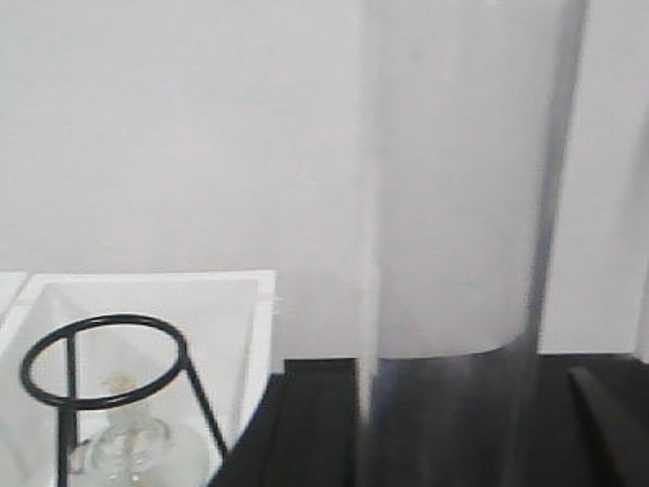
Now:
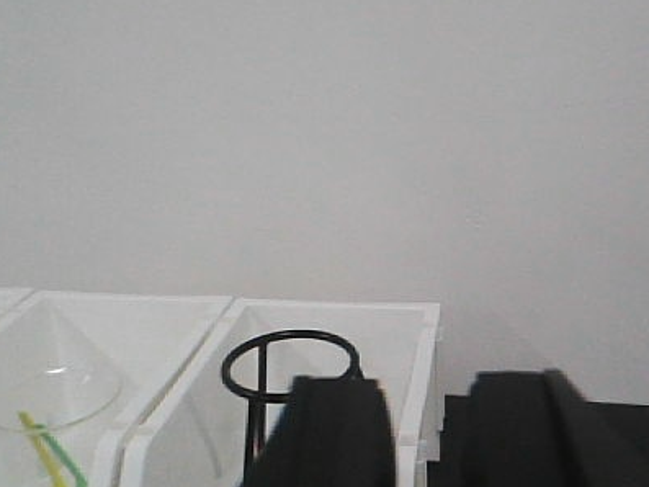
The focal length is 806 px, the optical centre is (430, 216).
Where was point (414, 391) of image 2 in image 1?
[252, 378]
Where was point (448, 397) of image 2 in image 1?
[286, 364]
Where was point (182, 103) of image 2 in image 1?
out of view
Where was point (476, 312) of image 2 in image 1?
[312, 277]
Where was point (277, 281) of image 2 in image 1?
[82, 252]
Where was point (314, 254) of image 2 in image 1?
[126, 220]
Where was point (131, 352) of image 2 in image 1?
out of view
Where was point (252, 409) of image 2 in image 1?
[63, 417]
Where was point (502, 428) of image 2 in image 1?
on the gripper
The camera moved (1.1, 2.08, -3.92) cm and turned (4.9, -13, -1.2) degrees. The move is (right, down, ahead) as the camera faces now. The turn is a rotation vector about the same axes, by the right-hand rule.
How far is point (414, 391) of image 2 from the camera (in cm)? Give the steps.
Match in image 1: (252, 378)
Lens distortion: small
Corrected for the turn = (252, 378) rotated by (-4.9, 13, 1.2) degrees = (432, 445)
Shift in y = 445 - 391 = 54 px
Pixels from centre = 445 - 216 = 229 px
Depth = (focal length * move down - pixels from centre * move ahead) / shift = (806 * 2.08 - 229 * (-3.92)) / 54 = (1676.48 - (-897.68)) / 54 = 2574.16 / 54 = 47.7 cm
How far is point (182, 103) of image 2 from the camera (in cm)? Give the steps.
Match in image 1: out of view, so can't triangulate
Depth ≈ 63.6 cm
